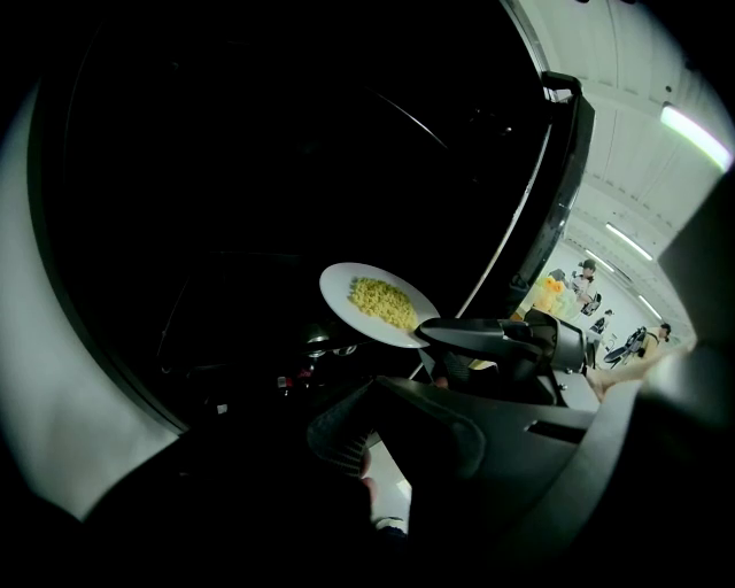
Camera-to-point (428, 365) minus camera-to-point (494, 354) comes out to 37 mm.
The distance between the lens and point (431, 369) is 155 mm.
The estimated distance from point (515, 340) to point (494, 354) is 22 mm.
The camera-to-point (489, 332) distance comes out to 124 mm.
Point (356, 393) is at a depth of 84 mm.
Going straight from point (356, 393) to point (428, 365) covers 98 mm.
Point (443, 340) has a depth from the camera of 138 mm.
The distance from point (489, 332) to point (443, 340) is 39 mm.
